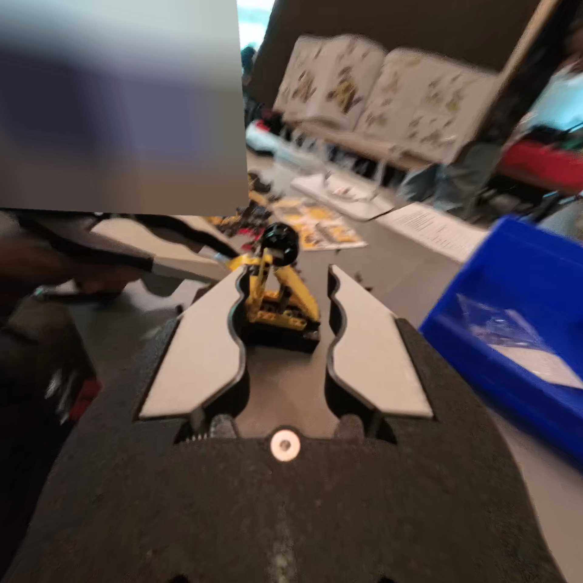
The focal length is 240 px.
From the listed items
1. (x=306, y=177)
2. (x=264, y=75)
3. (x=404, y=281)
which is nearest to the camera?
(x=404, y=281)

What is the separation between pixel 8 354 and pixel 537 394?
46.4 centimetres

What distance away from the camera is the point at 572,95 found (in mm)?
1893

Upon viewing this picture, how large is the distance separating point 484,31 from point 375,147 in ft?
0.643

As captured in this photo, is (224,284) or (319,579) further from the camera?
(224,284)

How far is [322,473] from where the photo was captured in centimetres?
4.8

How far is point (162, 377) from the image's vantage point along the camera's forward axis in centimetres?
7.1

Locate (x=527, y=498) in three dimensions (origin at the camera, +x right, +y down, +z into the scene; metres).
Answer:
(0.046, 0.041, 0.048)

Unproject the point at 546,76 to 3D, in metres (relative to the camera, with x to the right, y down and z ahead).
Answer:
(0.960, -0.811, 0.921)

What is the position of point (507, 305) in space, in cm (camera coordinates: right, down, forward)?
(33.0, 2.2, 37.4)

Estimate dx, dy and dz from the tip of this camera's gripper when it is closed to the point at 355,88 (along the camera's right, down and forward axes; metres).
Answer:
(0.112, -0.340, 0.275)

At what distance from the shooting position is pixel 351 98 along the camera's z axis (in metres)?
0.431

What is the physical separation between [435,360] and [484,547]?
4.4 centimetres

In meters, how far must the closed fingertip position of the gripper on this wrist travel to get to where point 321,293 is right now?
0.175

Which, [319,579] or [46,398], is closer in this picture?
[319,579]

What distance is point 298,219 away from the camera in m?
0.464

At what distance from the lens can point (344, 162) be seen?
2.648 ft

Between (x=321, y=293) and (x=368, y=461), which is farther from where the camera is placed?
(x=321, y=293)

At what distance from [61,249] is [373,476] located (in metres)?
0.200

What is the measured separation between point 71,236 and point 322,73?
0.503 meters

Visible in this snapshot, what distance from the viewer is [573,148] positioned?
4.665 feet

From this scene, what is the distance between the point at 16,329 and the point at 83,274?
122mm

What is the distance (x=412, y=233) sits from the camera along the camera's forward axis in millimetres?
509

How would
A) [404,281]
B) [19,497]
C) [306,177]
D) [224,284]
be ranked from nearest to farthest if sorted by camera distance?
1. [224,284]
2. [19,497]
3. [404,281]
4. [306,177]

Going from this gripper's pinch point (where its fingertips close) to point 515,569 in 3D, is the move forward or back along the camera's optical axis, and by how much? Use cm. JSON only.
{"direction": "back", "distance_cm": 11.5}

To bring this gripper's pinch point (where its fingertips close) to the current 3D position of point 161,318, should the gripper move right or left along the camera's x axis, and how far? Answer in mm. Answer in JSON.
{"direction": "left", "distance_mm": 133}

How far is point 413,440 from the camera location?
57 mm
